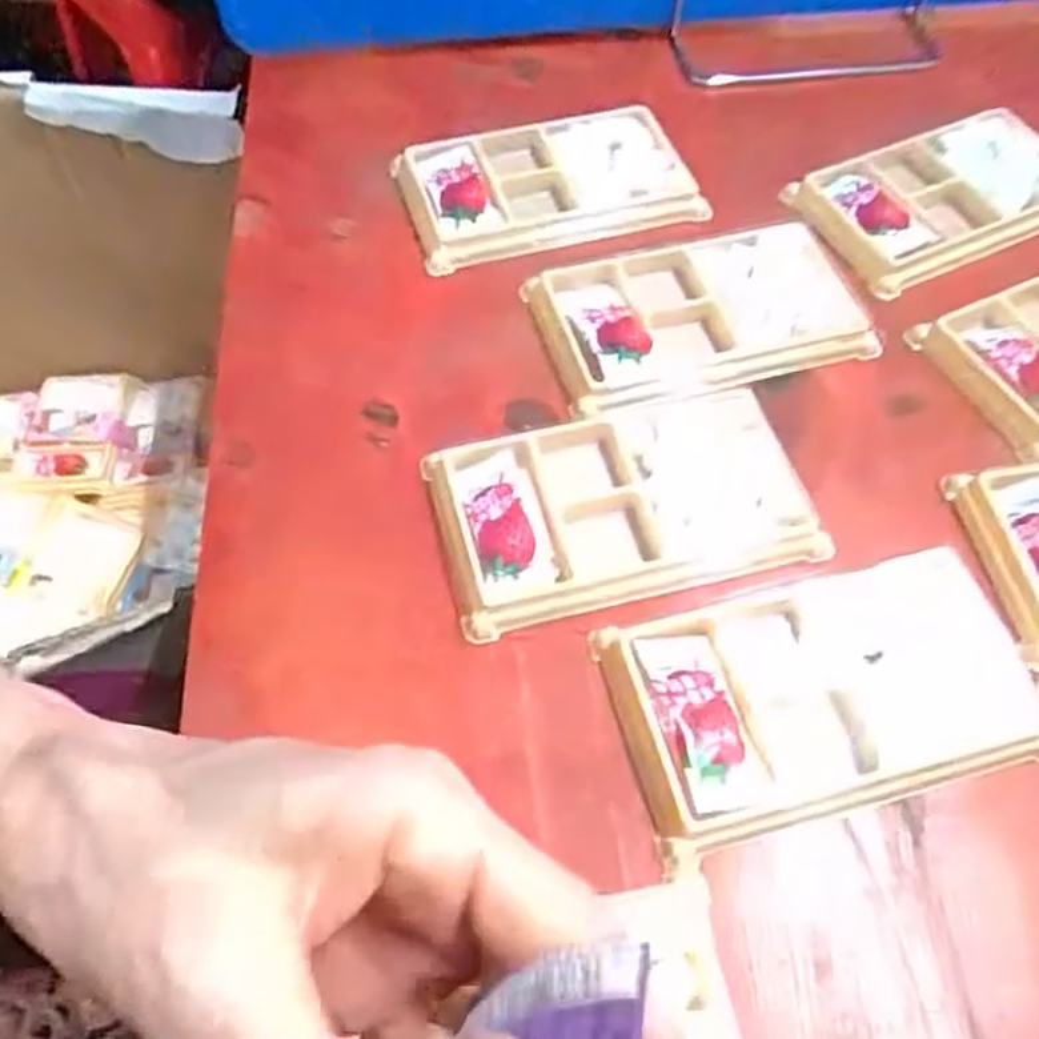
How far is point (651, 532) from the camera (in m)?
0.321
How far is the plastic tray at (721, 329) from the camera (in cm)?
37.9
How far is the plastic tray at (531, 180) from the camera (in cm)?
42.3
